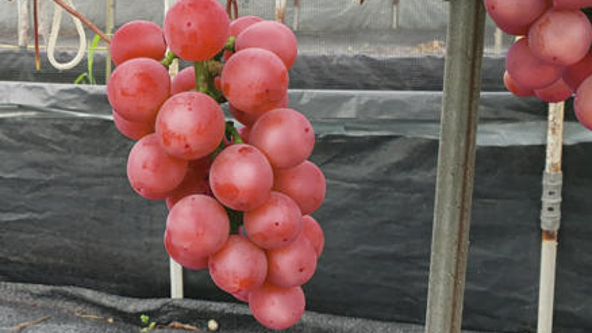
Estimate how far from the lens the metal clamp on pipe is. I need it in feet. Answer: 4.4 ft
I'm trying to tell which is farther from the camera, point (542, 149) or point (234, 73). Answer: Point (542, 149)
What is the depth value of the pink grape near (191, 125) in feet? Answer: 1.4 ft
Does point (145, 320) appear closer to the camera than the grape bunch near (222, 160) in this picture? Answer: No
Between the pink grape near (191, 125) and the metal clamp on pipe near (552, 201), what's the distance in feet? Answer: 3.3 ft
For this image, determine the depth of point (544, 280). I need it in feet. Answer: 4.6 ft
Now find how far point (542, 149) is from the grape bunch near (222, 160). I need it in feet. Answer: 3.2 ft
